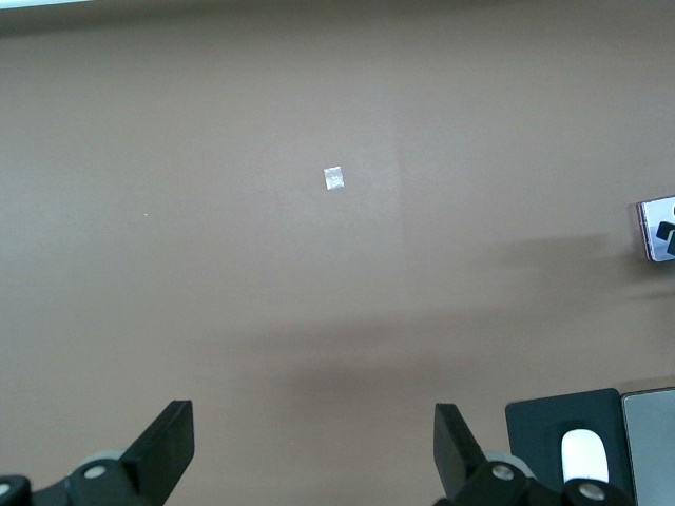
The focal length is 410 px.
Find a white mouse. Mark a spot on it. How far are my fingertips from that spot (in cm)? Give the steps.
Where the fingertips would meet: pixel (315, 412), depth ≈ 16.4 cm
White mouse: pixel (584, 458), depth ≈ 56.6 cm
Forward = object depth − fingertip depth = 56.6 − 16.4 = 40.2 cm
Right of the fingertips ≈ 35.1 cm
Down from the fingertips ≈ 21.8 cm
Total distance = √(forward² + right² + down²) = √(40.2² + 35.1² + 21.8²) = 57.6 cm
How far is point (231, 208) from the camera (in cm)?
58.8
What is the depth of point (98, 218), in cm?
59.7
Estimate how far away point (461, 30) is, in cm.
55.5
